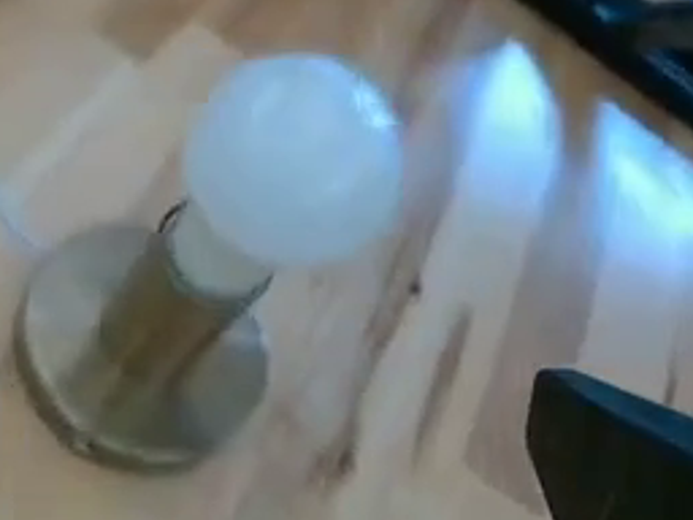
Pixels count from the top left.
Tell me the distance from the viewpoint to point [615, 85]. Give it in cm.
Answer:
66.0
Tell me the distance from the viewpoint to point [255, 112]. Give it in cm.
Answer:
24.1
Tell me the distance from the viewpoint to point [683, 299]. Give it in cm.
Answer:
56.1
Tell me the distance from the viewpoint to point [12, 77]. Give it in cm.
Answer:
38.1
Tell me the distance from the viewpoint to point [653, 71]. Give it in cm.
Answer:
64.8
Tell me the distance from the viewpoint to point [642, 41]. Give it in cm.
Answer:
64.3
Please report the distance between the lens and point [488, 98]. Give it in cm.
Answer:
57.3
Could you tell me how far apart point [653, 71] and point [12, 77] really are? Give it in cm.
Answer:
44.6
